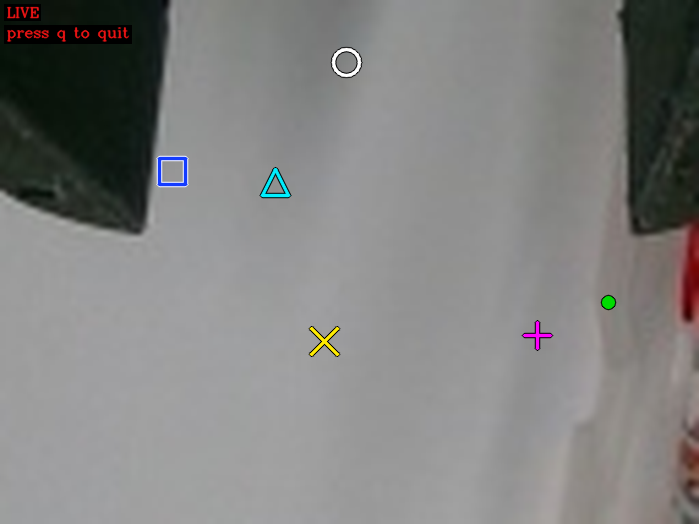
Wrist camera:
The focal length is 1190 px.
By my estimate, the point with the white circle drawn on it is 15.8 centimeters from the camera.
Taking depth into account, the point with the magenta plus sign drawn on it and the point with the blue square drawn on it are 5.7 centimeters apart.
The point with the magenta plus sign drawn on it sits 17.3 centimeters from the camera.
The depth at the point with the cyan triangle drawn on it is 16.5 centimeters.
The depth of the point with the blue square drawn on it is 16.6 centimeters.
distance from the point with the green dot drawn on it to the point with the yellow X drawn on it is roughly 4.2 centimeters
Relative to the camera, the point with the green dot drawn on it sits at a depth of 17.0 centimeters.
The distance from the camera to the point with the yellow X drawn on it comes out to 17.5 centimeters.
